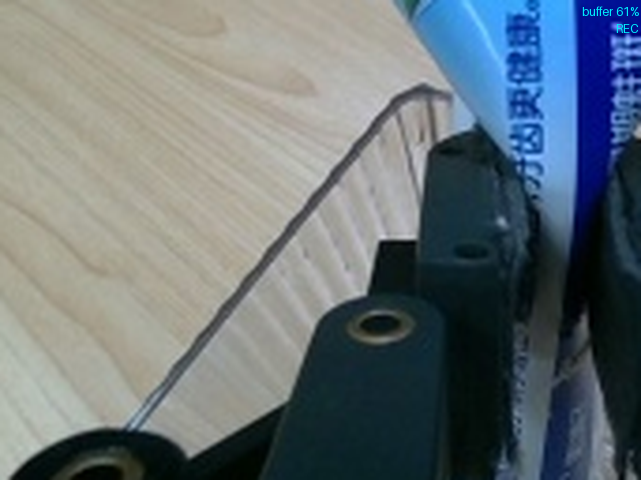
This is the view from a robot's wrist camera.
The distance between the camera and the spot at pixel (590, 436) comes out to 11.3 centimeters.
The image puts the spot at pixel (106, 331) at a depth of 27.2 centimeters.
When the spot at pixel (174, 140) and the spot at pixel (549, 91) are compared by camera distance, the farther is the spot at pixel (174, 140).
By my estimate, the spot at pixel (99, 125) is 31.2 centimeters from the camera.
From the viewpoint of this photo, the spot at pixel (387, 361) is 6.9 centimeters away.
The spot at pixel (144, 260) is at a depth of 28.1 centimeters.
